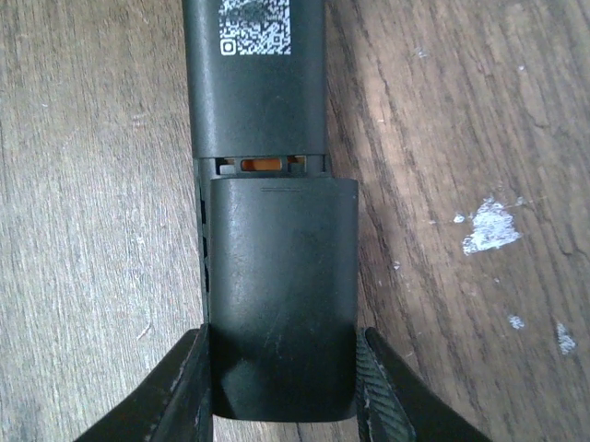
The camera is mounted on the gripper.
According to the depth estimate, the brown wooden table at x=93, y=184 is five inches from the camera.
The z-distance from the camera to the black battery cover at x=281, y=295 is three inches.
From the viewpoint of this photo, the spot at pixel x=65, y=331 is five inches away.
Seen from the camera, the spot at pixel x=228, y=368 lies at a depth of three inches.
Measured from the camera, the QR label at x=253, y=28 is four inches away.
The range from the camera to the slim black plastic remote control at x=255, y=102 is four inches.
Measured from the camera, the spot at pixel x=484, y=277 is five inches away.
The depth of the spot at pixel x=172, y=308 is five inches.
